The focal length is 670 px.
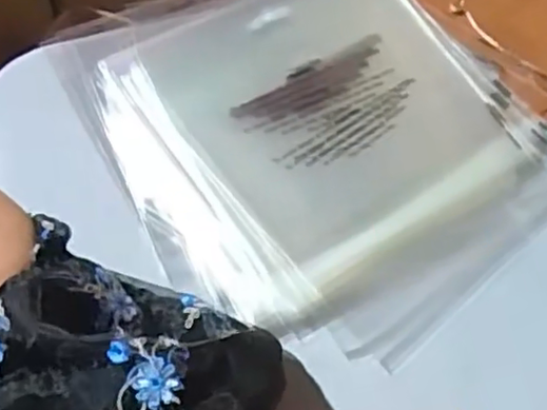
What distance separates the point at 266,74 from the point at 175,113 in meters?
0.070

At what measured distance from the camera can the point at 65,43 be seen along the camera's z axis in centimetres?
48.0

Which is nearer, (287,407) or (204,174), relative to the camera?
(287,407)

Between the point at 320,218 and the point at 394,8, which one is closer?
the point at 320,218

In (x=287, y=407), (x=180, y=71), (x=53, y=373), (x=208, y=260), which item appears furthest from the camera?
(x=180, y=71)

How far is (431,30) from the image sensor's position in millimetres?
480

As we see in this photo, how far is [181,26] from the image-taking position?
18.69 inches

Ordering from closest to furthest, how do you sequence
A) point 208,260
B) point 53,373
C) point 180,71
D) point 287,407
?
point 53,373, point 287,407, point 208,260, point 180,71

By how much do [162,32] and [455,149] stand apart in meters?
0.220

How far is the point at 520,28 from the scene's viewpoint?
19.50 inches

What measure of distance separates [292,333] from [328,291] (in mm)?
32

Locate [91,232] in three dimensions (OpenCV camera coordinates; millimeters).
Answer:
(-113, 17, 417)

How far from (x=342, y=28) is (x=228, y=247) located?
18.3cm

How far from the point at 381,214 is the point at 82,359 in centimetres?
20.7

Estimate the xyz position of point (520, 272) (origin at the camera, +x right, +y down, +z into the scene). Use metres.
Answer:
(0.151, 0.041, 0.408)

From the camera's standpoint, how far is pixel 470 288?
404 mm

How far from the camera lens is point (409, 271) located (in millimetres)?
408

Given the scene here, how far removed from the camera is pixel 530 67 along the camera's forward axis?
477mm

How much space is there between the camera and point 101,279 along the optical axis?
1.069ft

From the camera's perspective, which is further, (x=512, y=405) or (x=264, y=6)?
(x=264, y=6)

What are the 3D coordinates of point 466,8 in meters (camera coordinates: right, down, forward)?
(0.148, -0.151, 0.505)

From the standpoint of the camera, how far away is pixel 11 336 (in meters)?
0.290

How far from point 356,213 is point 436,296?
2.73 inches
